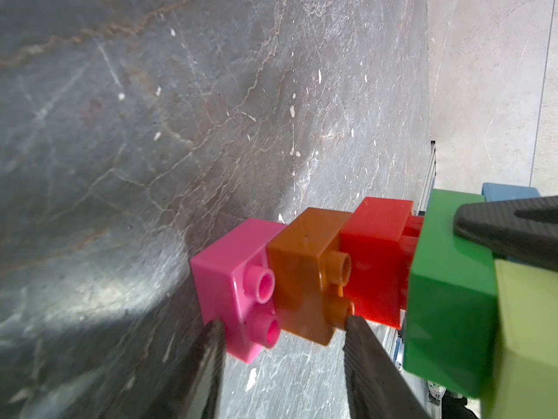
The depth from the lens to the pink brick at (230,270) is 8.0 centimetres.
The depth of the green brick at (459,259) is 7.5 centimetres.
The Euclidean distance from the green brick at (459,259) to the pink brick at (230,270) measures 6.0 centimetres.
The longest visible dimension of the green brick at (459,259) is 5.8 centimetres.
